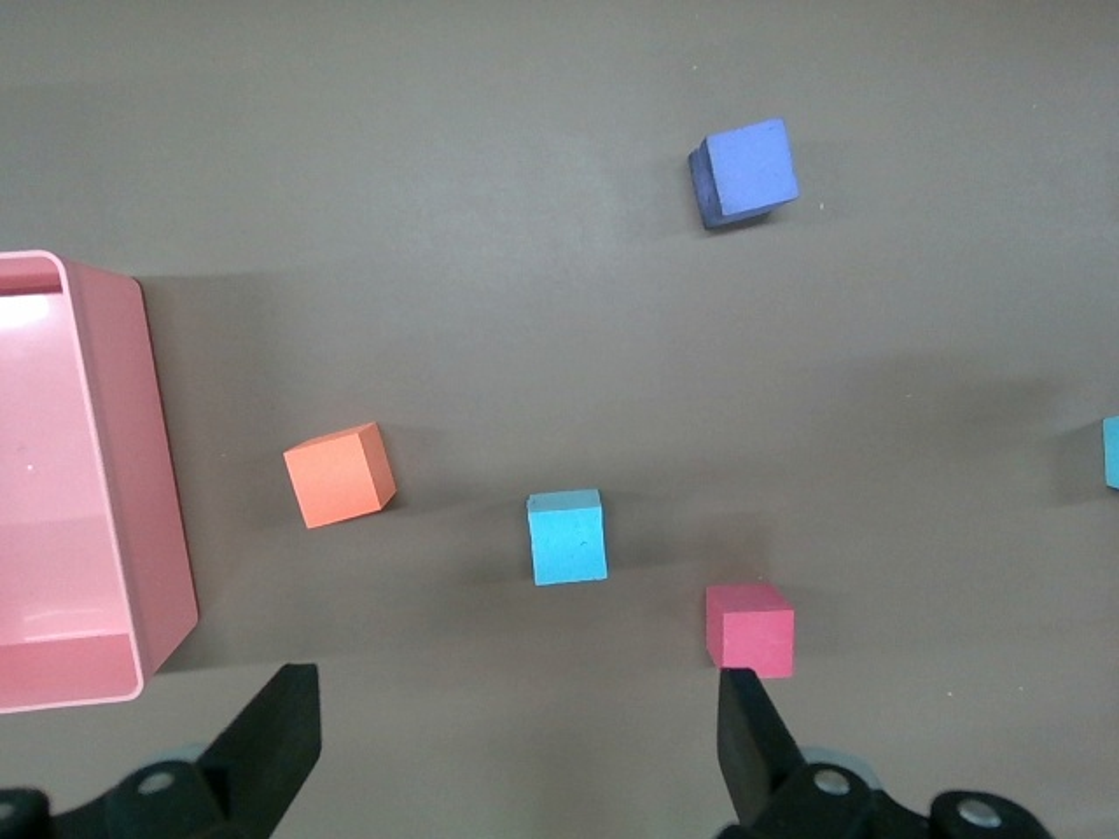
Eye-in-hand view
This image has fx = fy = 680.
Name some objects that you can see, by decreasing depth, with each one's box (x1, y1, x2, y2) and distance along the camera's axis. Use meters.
pink plastic bin: [0, 252, 198, 713]; 0.579 m
pink cube: [706, 584, 794, 678]; 0.548 m
light blue cube: [526, 489, 608, 586]; 0.527 m
orange cube: [285, 423, 397, 528]; 0.515 m
light blue cube: [689, 119, 799, 229]; 0.492 m

